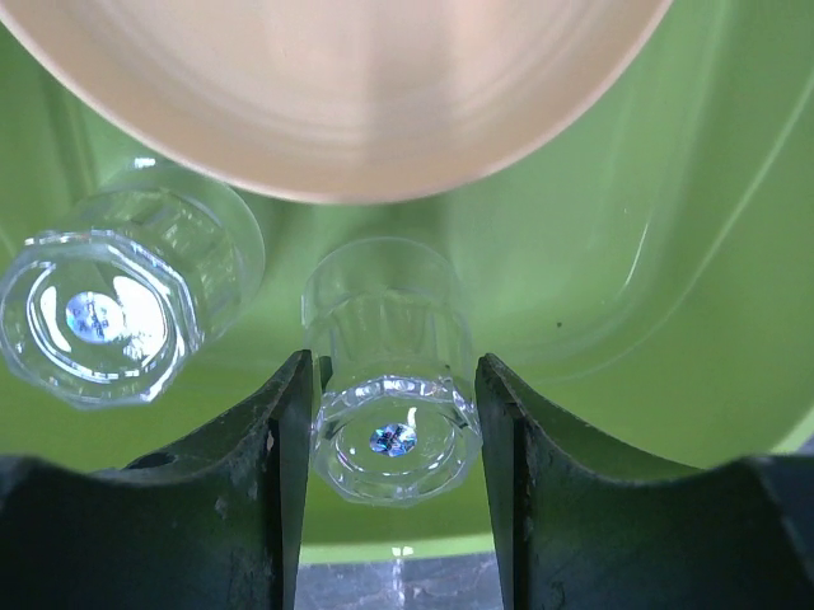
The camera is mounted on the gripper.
lateral delta fingertips to the plate located at x=307, y=101
2.7 centimeters left.

